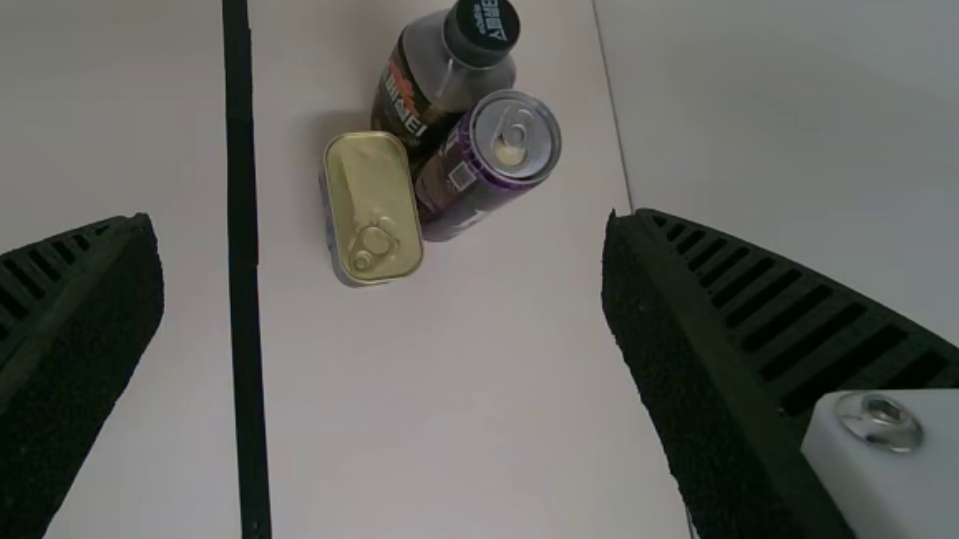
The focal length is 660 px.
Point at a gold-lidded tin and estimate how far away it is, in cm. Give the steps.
Pixel: (367, 188)
Edges: (355, 134), (382, 282)
Size in pixels = √((382 - 355)² + (282 - 134)²) = 150 px
Real size ≈ 10.0 cm
Distance = focal length · real size / size in pixels = 660 · 10.0 / 150 = 44.0 cm
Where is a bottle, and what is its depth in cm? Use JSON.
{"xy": [452, 60], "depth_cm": 37.0}
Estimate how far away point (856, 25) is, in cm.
35.6
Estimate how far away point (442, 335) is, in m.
0.466
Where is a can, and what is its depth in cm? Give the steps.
Pixel: (500, 151)
Edges: (456, 125), (504, 202)
Size in pixels = √((504 - 456)² + (202 - 125)²) = 91 px
Real size ≈ 5.1 cm
Distance = focal length · real size / size in pixels = 660 · 5.1 / 91 = 37.0 cm
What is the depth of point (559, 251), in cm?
51.4
